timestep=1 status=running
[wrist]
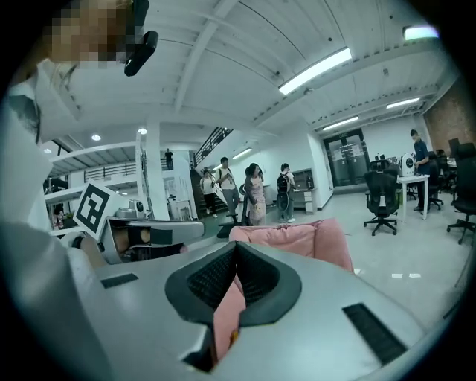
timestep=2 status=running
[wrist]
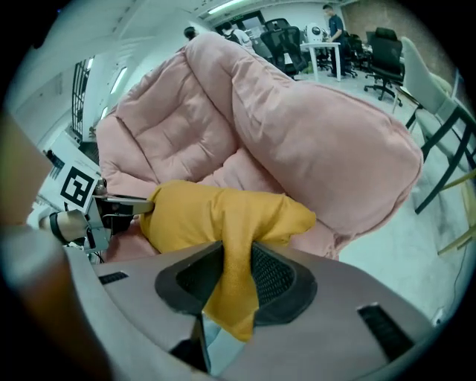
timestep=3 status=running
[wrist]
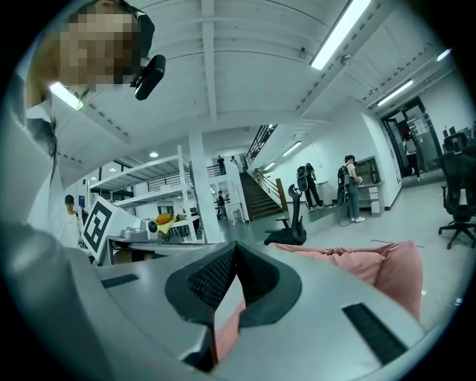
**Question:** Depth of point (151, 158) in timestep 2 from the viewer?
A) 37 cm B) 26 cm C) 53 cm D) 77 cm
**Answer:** A) 37 cm

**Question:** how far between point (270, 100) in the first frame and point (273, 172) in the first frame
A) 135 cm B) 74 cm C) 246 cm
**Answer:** C) 246 cm

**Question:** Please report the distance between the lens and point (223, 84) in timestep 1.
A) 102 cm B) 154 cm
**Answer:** B) 154 cm

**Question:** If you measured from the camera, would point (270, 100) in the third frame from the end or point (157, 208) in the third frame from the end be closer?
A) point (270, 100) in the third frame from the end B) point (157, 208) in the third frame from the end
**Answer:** B) point (157, 208) in the third frame from the end

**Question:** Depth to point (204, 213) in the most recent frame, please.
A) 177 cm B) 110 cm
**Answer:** A) 177 cm

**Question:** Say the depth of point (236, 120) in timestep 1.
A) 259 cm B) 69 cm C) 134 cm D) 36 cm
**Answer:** A) 259 cm

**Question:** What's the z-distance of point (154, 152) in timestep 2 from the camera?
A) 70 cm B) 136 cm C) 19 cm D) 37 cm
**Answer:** D) 37 cm

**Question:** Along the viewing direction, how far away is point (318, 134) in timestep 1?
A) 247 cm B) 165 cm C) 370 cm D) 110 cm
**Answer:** C) 370 cm

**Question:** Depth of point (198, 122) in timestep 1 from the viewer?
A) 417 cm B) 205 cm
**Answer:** B) 205 cm

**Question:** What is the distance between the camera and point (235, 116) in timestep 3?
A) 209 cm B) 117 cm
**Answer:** A) 209 cm

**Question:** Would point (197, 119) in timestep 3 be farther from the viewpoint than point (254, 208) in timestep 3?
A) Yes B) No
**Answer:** B) No

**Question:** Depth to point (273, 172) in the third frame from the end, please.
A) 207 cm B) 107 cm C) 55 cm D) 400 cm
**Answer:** D) 400 cm

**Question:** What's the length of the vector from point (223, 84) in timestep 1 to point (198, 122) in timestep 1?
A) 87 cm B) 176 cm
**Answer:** A) 87 cm

